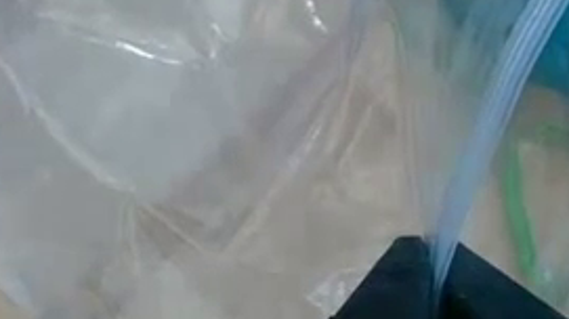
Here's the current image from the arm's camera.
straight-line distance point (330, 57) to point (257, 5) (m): 0.03
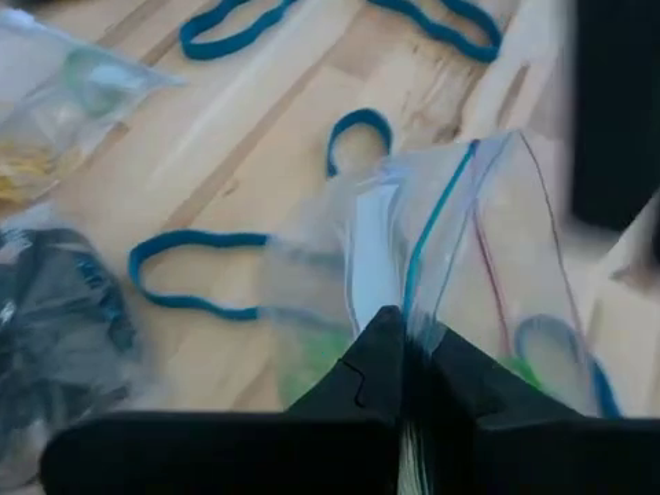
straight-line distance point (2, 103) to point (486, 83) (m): 0.39
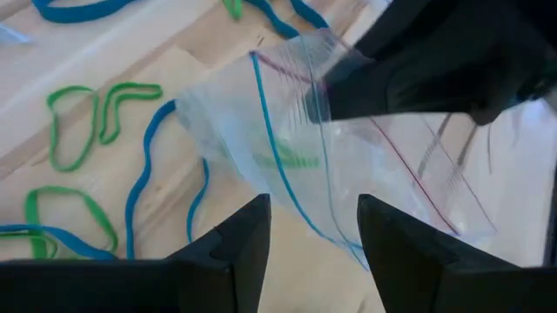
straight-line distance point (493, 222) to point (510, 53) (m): 0.24
